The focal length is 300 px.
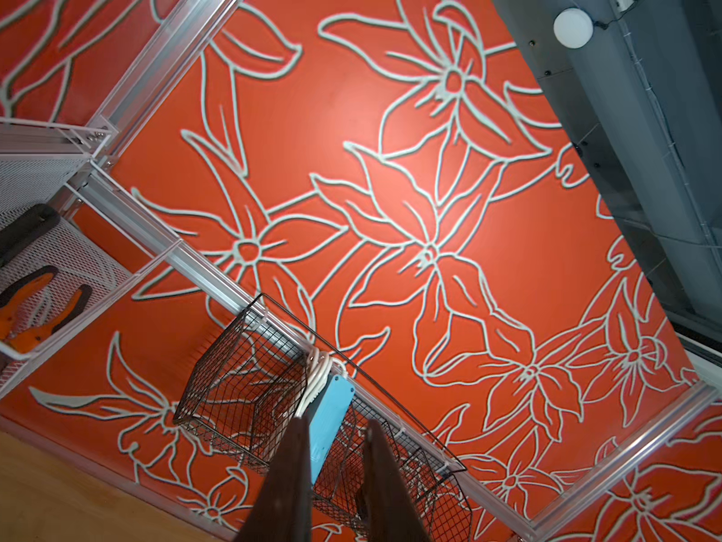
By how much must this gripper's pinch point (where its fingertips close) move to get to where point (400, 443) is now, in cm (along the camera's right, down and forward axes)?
(8.2, 27.2, 52.5)

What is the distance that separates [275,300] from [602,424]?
826 mm

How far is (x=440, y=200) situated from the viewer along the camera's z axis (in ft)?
1.660

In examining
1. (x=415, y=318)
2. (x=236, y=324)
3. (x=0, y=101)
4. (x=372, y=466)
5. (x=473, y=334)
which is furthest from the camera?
(x=473, y=334)

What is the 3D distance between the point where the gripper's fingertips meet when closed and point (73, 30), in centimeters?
37.0

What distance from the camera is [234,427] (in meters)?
0.567

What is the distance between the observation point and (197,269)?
429 mm

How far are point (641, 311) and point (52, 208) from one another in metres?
1.008

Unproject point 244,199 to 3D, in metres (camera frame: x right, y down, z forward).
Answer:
(-0.174, -0.100, 0.440)

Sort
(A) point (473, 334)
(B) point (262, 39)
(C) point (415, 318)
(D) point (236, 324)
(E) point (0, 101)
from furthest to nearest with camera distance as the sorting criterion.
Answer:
(A) point (473, 334) > (C) point (415, 318) > (D) point (236, 324) > (B) point (262, 39) > (E) point (0, 101)

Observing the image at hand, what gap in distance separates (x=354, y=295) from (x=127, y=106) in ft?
1.317

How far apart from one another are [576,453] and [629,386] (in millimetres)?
197

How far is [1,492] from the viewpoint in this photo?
0.397 meters

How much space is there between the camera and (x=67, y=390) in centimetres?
47.2

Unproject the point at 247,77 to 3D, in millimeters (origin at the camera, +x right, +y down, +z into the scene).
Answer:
(-152, -243, 390)

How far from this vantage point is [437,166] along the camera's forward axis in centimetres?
48.6

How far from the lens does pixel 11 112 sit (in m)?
0.244

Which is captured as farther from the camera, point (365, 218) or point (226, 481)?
point (226, 481)

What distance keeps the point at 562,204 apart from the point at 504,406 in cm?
41.0

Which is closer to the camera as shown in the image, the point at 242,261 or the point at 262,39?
the point at 262,39

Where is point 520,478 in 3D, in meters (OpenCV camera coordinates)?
(0.386, 0.472, 0.786)

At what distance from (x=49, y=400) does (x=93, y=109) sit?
45.1 cm

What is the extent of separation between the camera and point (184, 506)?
0.587m

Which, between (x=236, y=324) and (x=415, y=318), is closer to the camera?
(x=236, y=324)

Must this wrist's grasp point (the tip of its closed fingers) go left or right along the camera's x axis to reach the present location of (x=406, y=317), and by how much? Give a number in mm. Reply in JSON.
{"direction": "right", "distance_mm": 89}

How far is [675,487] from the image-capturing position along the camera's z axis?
74.6 cm

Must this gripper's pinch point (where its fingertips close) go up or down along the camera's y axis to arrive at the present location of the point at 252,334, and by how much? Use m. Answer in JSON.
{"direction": "down", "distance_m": 0.053}
